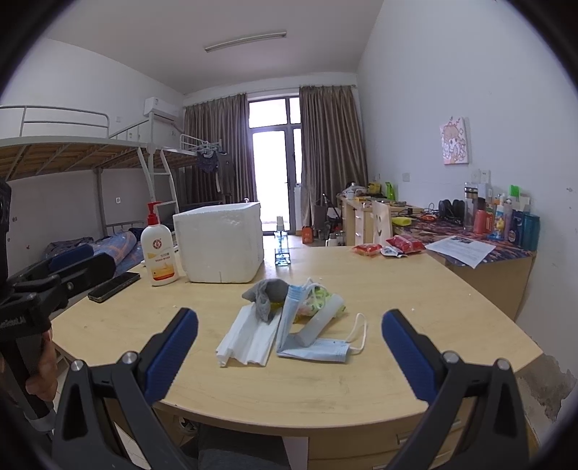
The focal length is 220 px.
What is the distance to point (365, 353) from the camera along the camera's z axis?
0.810ft

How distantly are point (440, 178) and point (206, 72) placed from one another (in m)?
3.889

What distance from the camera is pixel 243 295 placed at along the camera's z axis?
35.9 cm

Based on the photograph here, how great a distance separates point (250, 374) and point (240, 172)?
391.0 centimetres

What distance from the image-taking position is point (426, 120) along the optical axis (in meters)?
1.320

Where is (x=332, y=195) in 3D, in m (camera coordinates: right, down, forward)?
(0.735, -0.876, 3.659)

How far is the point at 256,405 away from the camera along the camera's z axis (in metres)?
0.181

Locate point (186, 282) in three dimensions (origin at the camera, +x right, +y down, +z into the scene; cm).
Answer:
(-24.5, 8.7, 48.8)

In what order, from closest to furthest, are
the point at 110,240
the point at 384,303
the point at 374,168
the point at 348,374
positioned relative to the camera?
1. the point at 348,374
2. the point at 384,303
3. the point at 110,240
4. the point at 374,168

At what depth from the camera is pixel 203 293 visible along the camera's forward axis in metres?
0.432

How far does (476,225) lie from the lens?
30.29 inches

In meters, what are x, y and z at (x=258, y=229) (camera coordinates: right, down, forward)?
(-0.076, -0.041, 0.540)

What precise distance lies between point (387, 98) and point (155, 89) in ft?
12.001

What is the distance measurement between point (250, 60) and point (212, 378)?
13.277 ft

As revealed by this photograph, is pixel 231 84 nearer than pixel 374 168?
No

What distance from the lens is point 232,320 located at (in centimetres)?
34.1

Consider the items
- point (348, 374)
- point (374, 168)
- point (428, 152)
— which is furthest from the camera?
point (374, 168)

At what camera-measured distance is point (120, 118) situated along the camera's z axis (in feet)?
6.619

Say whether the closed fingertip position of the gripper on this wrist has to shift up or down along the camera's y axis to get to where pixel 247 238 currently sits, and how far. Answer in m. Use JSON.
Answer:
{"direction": "up", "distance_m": 0.053}

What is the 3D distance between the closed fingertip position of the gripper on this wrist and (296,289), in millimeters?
130

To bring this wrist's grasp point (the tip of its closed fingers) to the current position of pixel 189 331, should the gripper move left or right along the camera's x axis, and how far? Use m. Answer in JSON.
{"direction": "left", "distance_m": 0.049}

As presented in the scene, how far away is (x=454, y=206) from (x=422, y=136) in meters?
0.881

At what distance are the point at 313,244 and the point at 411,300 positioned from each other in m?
3.055

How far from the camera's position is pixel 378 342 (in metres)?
0.264

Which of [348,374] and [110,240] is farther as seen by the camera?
[110,240]

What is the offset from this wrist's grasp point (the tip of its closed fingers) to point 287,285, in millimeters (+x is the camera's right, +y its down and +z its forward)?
(-4, 20, 188)

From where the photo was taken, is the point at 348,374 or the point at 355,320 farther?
the point at 355,320
